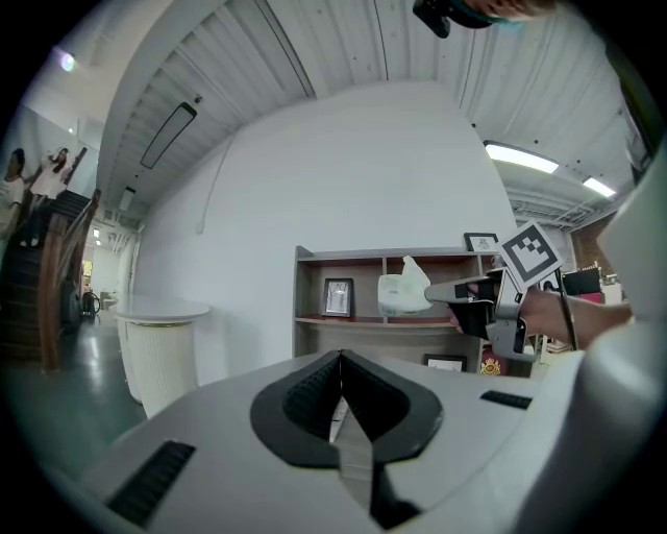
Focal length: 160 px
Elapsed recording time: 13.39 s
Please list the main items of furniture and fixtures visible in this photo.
Shelving unit, round-topped pedestal table, staircase, ceiling lights
Work out which of the spot at (x=283, y=126) and the point at (x=403, y=290) is closer to the camera.
The point at (x=403, y=290)
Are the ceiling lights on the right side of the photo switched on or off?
Switched on
nearer the camera? the spot at (x=394, y=175) or the spot at (x=213, y=366)
The spot at (x=394, y=175)
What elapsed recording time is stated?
13.39 s
Give me the depth of the spot at (x=264, y=224). Measure in cm.
81.2 cm
Which has more distance from the camera: the spot at (x=208, y=381) or the spot at (x=393, y=177)?
The spot at (x=208, y=381)
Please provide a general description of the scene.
A wide-angle view shows an indoor space with a high white ceiling and a large white wall, in front of which stands a shelving unit with framed items. A handheld gripper bearing a square black-and-white marker extends from the right near a pale, soft-looking package, while black gripper jaws appear in the foreground. On the left, people are present on a staircase beyond a round-topped white pedestal table.
